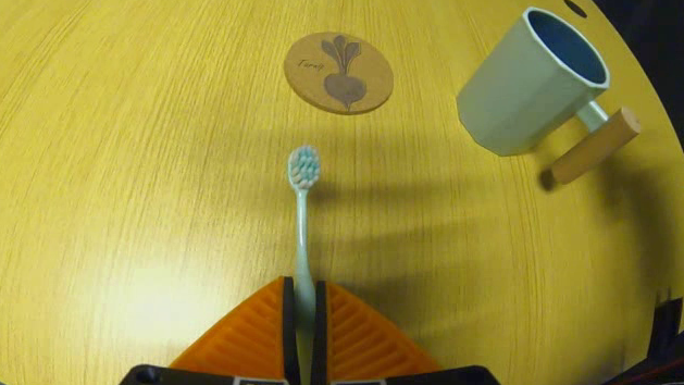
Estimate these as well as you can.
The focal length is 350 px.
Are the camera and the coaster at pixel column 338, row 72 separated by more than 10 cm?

Yes.

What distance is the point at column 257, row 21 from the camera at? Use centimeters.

24.2

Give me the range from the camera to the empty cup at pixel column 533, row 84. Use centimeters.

17.5

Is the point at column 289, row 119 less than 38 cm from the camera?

Yes.

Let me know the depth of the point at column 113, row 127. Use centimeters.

17.4

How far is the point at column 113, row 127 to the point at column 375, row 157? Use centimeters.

16.3

